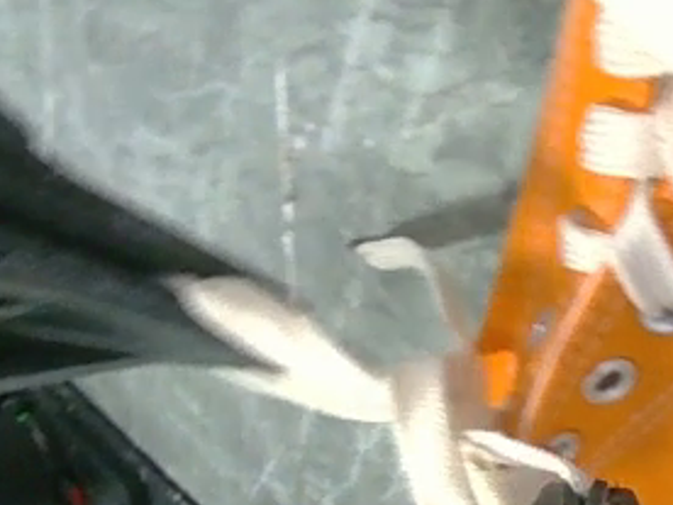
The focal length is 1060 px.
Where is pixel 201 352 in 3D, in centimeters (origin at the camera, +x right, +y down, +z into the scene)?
(-2.3, 1.8, 19.9)

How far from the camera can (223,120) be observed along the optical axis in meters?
0.374

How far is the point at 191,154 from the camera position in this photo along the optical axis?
401mm

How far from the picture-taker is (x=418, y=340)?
1.018 ft

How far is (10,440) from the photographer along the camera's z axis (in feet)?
1.960

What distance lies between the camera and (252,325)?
0.632ft

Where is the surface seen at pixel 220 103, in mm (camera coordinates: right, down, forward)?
(-35, -47, 373)

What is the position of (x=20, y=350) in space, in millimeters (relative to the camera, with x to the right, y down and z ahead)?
(-58, 20, 225)

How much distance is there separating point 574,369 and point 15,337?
0.367ft

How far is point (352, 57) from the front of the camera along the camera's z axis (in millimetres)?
303

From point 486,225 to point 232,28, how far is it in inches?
4.81

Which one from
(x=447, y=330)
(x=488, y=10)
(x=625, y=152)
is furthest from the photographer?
(x=447, y=330)

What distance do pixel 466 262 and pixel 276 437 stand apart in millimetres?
153

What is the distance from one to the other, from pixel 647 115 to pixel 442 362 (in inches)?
2.14

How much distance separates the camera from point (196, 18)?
37.0 centimetres

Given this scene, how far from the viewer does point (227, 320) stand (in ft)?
0.630

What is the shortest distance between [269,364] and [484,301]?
9.6cm

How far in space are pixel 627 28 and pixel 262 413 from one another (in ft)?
0.966

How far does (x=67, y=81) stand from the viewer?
0.477 m

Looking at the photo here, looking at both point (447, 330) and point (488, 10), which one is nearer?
point (488, 10)

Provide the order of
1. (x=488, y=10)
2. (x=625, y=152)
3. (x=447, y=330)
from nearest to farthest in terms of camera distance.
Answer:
(x=625, y=152), (x=488, y=10), (x=447, y=330)
